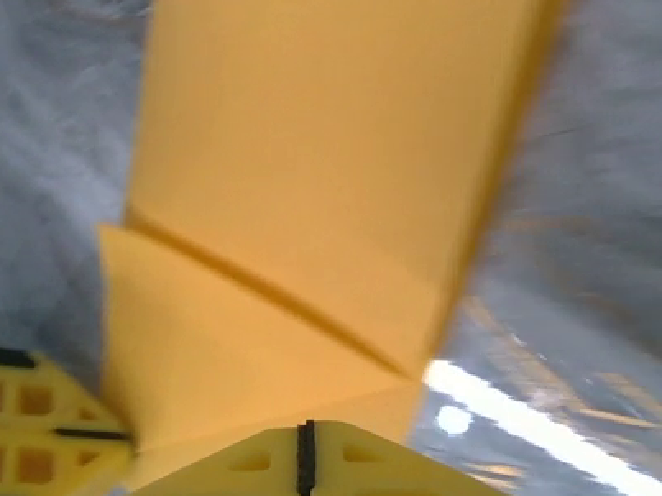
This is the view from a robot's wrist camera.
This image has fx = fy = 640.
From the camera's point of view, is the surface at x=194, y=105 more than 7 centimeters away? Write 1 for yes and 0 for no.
1

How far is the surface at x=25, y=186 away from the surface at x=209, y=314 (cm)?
8.8 centimeters

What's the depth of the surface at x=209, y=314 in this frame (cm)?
16.9 centimeters

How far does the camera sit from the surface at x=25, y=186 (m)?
0.207 meters

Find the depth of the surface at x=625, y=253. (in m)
0.112 meters

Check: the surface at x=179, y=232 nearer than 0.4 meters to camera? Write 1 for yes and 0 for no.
1

